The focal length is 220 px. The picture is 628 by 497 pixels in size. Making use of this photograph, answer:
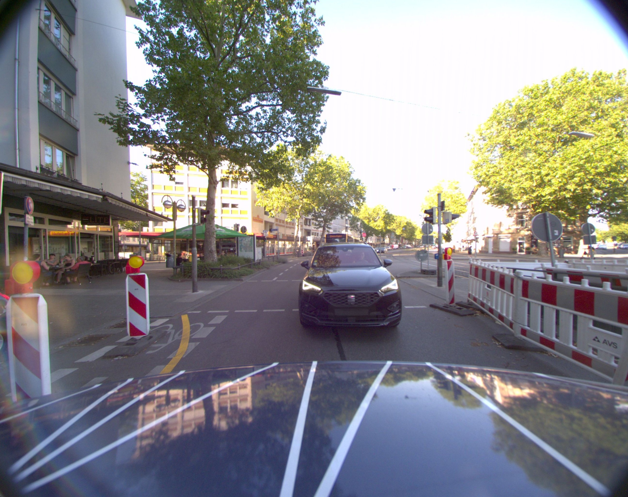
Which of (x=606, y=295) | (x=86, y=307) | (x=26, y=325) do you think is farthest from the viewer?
(x=86, y=307)

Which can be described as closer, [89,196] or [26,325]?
[26,325]

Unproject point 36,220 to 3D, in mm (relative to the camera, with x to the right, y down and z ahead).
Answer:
(-11793, -1295, 9331)

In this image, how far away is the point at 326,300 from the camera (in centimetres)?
343

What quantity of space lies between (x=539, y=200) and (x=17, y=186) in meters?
42.6

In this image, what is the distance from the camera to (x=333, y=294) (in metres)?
3.51

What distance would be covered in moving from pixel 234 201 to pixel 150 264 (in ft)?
42.5

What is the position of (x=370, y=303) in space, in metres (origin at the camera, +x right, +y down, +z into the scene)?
(0.83, 0.79, 3.32)

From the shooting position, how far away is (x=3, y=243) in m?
7.99

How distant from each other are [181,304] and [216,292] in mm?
1652

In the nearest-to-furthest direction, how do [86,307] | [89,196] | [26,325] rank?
1. [26,325]
2. [86,307]
3. [89,196]

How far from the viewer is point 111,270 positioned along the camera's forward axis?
1262 cm

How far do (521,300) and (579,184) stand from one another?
109ft

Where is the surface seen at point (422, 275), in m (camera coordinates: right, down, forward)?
(5.43, 1.23, 11.15)

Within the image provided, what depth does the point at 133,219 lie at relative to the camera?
15.1 metres

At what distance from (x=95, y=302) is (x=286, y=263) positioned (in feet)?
49.4

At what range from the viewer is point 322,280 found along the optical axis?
415 centimetres

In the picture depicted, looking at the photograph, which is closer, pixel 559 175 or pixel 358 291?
pixel 358 291

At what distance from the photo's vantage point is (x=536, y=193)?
28.4 meters

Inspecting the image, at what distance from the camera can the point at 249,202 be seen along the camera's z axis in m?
32.2

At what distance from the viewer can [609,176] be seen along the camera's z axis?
21.3 meters

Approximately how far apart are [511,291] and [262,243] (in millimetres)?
34572

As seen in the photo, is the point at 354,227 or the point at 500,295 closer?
the point at 500,295
